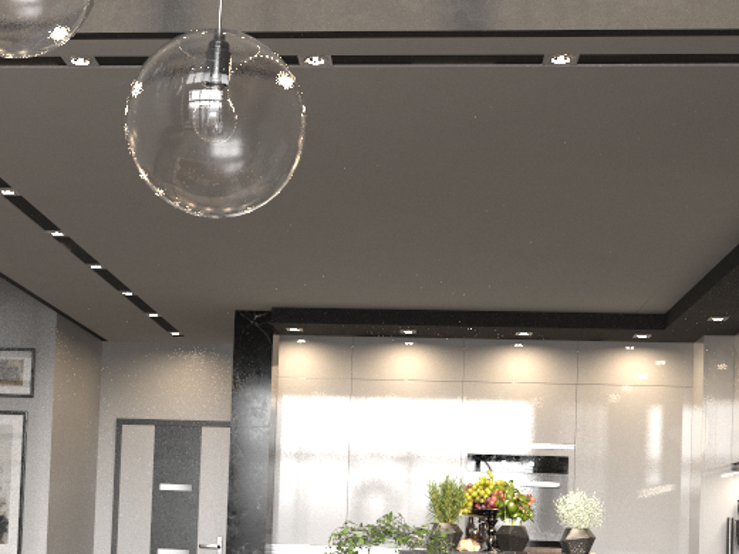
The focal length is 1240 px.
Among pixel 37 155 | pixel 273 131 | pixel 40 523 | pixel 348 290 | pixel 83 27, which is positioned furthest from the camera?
pixel 40 523

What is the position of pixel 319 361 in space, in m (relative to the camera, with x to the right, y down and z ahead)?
(-0.34, 0.56, 8.34)

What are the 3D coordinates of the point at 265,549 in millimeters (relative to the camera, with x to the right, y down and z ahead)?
(-662, 1723, 7768)

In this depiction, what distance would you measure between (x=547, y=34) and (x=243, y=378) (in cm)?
464

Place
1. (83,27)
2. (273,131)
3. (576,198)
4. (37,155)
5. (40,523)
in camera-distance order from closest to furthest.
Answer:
(273,131)
(83,27)
(37,155)
(576,198)
(40,523)

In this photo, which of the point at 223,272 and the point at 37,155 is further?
the point at 223,272

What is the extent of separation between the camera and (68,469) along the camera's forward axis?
28.2ft

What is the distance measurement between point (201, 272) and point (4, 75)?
2931 mm

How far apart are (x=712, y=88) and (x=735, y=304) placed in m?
3.09

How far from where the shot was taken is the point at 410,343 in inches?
328

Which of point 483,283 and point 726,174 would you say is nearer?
point 726,174

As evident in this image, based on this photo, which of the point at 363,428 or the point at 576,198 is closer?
the point at 576,198

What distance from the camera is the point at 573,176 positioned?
16.7 feet

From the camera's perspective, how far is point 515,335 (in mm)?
8187

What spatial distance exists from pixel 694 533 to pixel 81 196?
451 cm

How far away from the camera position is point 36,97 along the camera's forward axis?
4.33m

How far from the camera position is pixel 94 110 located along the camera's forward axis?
4.44m

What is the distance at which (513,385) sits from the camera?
8.25m

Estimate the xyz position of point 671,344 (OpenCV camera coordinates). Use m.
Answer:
(1.96, 0.45, 8.27)

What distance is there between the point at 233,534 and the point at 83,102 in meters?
4.09

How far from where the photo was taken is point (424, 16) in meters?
3.75

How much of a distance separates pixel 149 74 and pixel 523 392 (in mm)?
6831

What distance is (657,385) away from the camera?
8.21 m
